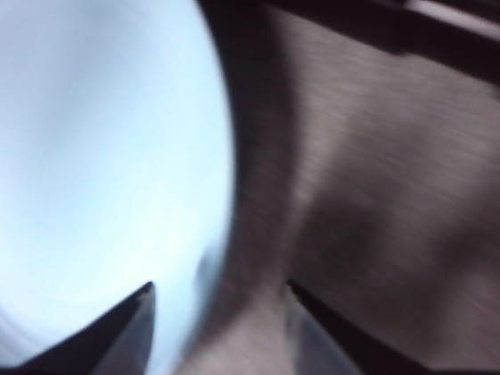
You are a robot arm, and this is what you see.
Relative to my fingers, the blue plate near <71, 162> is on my left.
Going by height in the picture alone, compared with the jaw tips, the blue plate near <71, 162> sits higher.
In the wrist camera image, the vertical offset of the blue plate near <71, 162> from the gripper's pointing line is 3cm up.
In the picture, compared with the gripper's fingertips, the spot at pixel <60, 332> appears lower.
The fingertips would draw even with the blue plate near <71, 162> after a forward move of 5cm.
